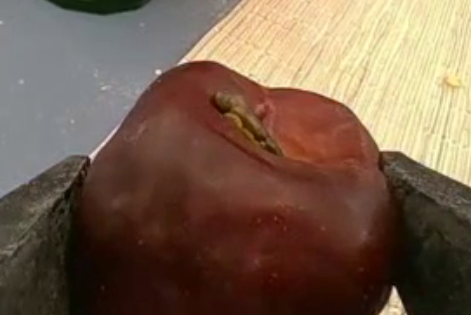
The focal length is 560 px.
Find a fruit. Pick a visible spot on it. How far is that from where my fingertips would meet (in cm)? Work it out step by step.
Where the fingertips would meet: at (233, 187), depth ≈ 11.0 cm
Fruit: at (233, 227), depth ≈ 8.0 cm
Ahead = object depth − fingertip depth = 8.0 − 11.0 = -3.0 cm
Right of the fingertips ≈ -0.3 cm
Down from the fingertips ≈ 0.0 cm
Distance = √(ahead² + right² + down²) = √((-3.0)² + (-0.3)² + 0.0²) = 3.0 cm
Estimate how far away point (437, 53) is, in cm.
26.3
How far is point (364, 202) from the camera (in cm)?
8.3
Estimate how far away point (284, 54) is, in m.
0.238
